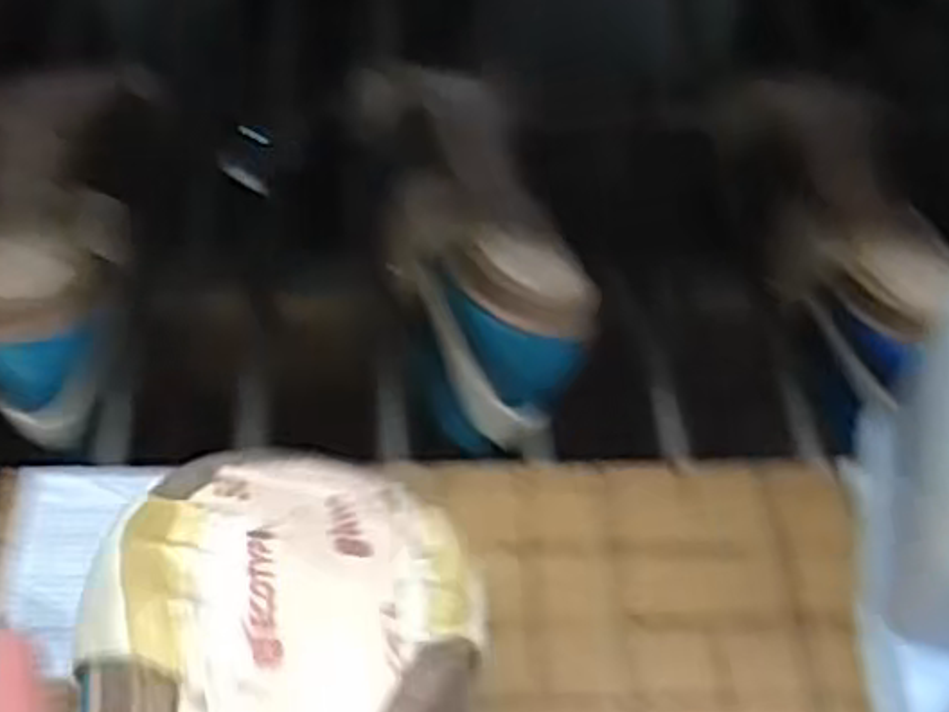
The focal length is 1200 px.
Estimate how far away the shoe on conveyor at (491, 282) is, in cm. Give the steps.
Opposite edges: (443, 69), (532, 455)
Physical size ≈ 18.5 cm
Size in the image = √((532 - 443)² + (455 - 69)²) = 396 px
Distance from the camera = focal length × physical size / size in the image = 1200 × 18.5 / 396 = 56.1 cm
